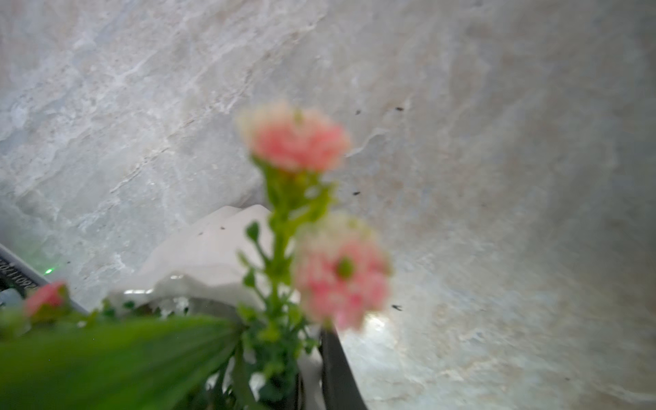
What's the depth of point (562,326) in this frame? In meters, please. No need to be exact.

approximately 0.13m

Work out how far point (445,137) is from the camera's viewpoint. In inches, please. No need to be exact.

approximately 5in

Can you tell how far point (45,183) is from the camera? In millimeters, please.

approximately 156mm

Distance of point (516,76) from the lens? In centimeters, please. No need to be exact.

approximately 11cm

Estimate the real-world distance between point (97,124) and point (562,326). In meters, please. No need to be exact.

approximately 0.30m

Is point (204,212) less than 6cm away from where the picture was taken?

no

